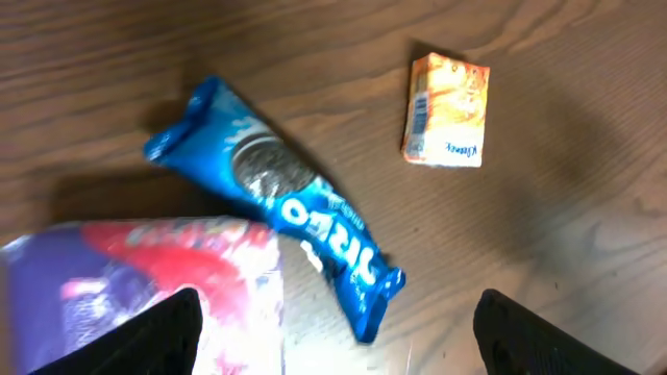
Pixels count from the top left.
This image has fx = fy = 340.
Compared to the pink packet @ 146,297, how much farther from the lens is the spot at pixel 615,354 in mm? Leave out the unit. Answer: 197
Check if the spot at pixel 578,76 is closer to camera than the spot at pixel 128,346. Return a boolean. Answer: False
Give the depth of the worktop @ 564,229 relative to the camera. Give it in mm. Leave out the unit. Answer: 315
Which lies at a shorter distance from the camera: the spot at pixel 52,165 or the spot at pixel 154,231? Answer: spot at pixel 154,231
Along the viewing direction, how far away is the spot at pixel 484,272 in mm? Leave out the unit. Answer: 289
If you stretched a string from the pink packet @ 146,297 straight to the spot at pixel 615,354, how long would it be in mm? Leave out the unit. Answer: 443
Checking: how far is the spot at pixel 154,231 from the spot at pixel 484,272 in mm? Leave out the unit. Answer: 254
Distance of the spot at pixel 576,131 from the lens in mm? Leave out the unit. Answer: 309
